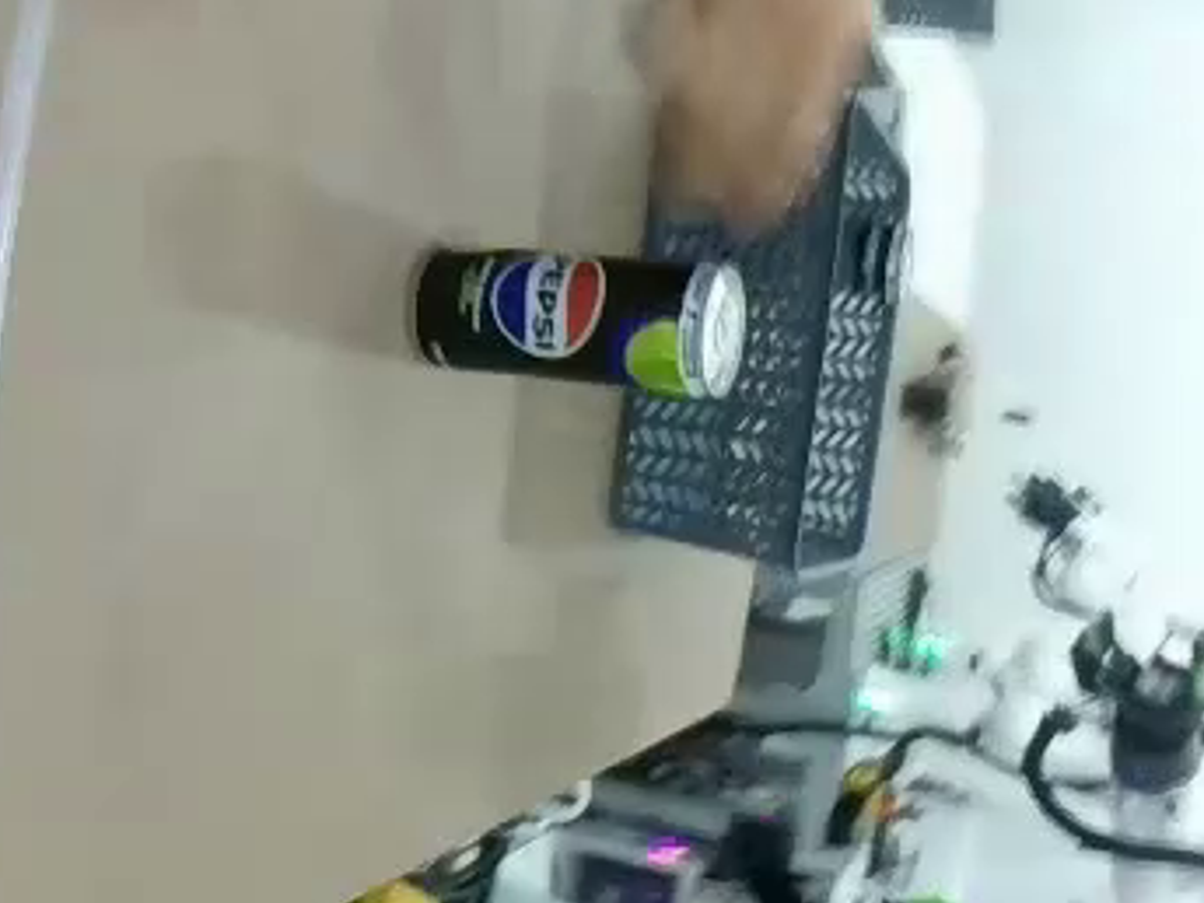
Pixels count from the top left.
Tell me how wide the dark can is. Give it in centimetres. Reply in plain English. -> Width-wise, the dark can comes in at 5.1 cm.
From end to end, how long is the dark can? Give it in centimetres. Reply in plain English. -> In real life, the dark can is about 14.4 cm long.
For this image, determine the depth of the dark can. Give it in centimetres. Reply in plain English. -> Along the camera's viewing axis, the dark can is 52.6 cm out.
